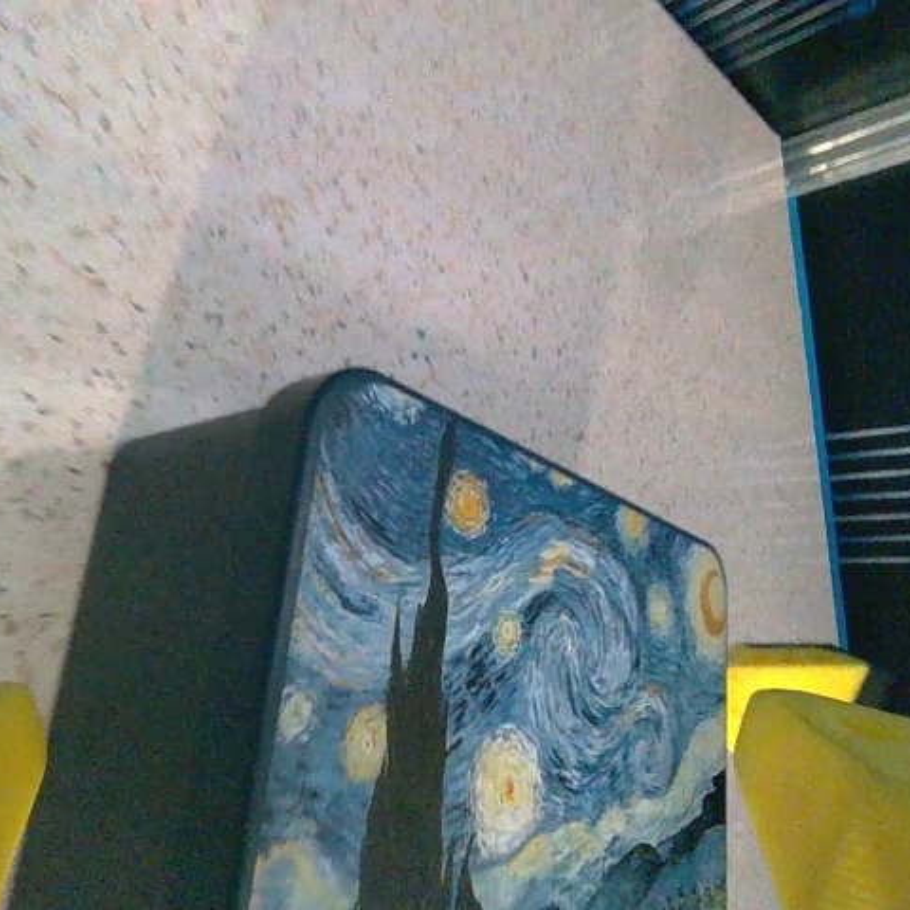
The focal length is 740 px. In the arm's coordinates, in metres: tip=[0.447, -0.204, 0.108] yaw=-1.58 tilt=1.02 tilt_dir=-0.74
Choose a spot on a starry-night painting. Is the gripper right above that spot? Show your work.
Starry-night painting: at (501, 728)
Going straight down, the gripper lands at: (288, 711)
Gap right in the image ≈ 0.051 m
Gap up in the image ≈ -0.008 m
Image right, in the arm's axes = (cos(yaw), sin(yaw)) = (cos(-1.58), sin(-1.58)) = (-0.009, -1.000)
Image up, in the arm's axes = (-sin(yaw), cos(yaw)) = (1.000, -0.009)
Move = gap right × image right + gap up × image up = 0.051 × (-0.009, -1.000) + (-0.008) × (1.000, -0.009) = (-0.008, -0.051) m
New position = tip + move = (0.447, -0.204) + (-0.008, -0.051) = (0.439, -0.255) m
Length of the move = √((-0.008)² + (-0.051)²) = 0.052 m
Lined up (within 0.02 m)? 0.052 ≥ 0.02, so no
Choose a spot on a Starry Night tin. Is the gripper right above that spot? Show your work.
Starry Night tin: at (391, 668)
Going straight down, the gripper lands at: (288, 711)
Gap right in the image ≈ 0.021 m
Gap up in the image ≈ 0.005 m
Image right, in the arm's axes = (cos(yaw), sin(yaw)) = (cos(-1.58), sin(-1.58)) = (-0.009, -1.000)
Image up, in the arm's axes = (-sin(yaw), cos(yaw)) = (1.000, -0.009)
Move = gap right × image right + gap up × image up = 0.021 × (-0.009, -1.000) + 0.005 × (1.000, -0.009) = (0.005, -0.021) m
New position = tip + move = (0.447, -0.204) + (0.005, -0.021) = (0.452, -0.225) m
Length of the move = √(0.005² + (-0.021)²) = 0.022 m
Lined up (within 0.02 m)? 0.022 ≥ 0.02, so no
